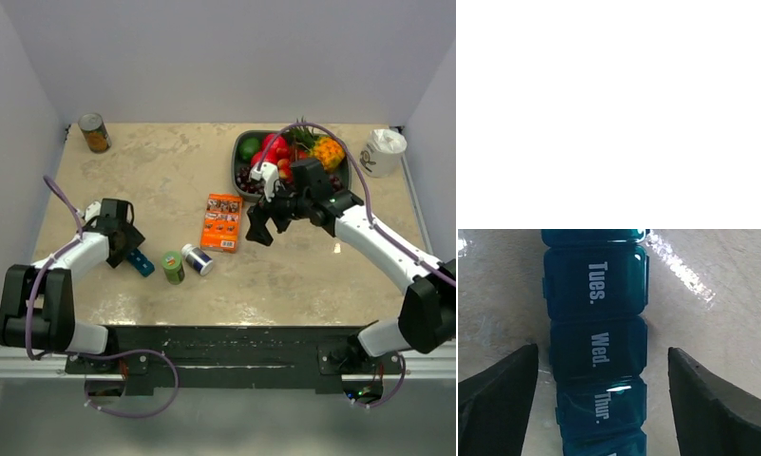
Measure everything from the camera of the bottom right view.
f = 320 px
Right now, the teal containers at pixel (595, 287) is 1.6 inches from the gripper tips.
